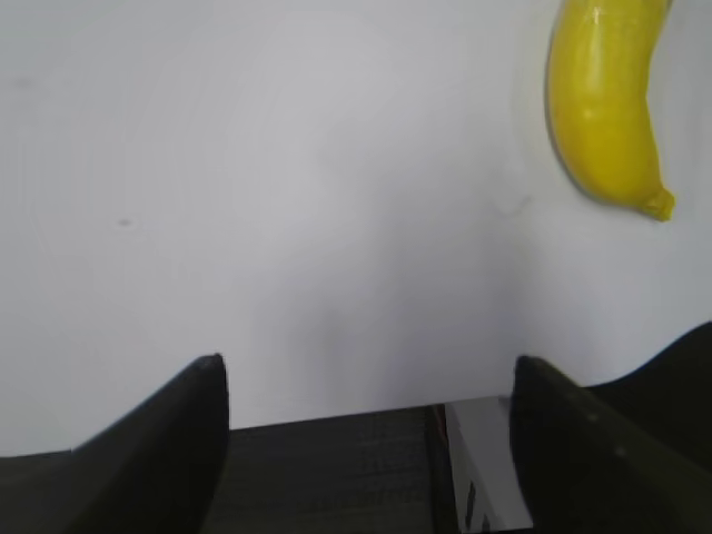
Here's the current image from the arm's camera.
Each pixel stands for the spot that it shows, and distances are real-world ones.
The straight-line distance between the spot at column 27, row 403 and the spot at column 515, row 229 is twenty-three centimetres.
Measured in 3D, the distance from the spot at column 88, row 418 to the spot at column 628, row 290 is twenty-four centimetres.
The spot at column 35, row 18 lies at roughly twenty-three centimetres from the camera.
From the viewpoint of this photo, the spot at column 628, row 290 is twenty-three centimetres away.
The range from the camera to the spot at column 88, row 418 is twenty-five centimetres.
